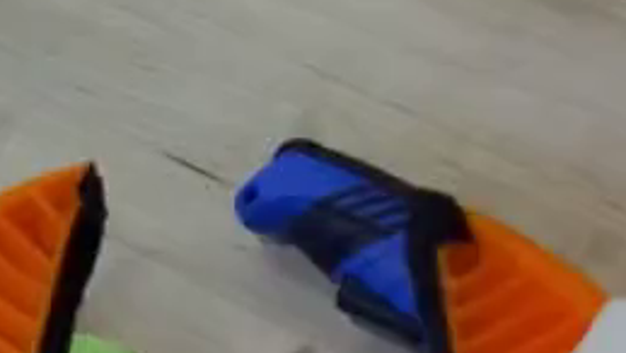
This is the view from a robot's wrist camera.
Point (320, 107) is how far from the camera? It's about 38.9 centimetres away.
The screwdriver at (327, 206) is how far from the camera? It's about 28.9 centimetres away.
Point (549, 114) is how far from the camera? It's about 37.5 centimetres away.
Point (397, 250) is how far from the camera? It's about 27.5 centimetres away.
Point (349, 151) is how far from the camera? It's about 37.8 centimetres away.
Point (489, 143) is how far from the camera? It's about 37.3 centimetres away.
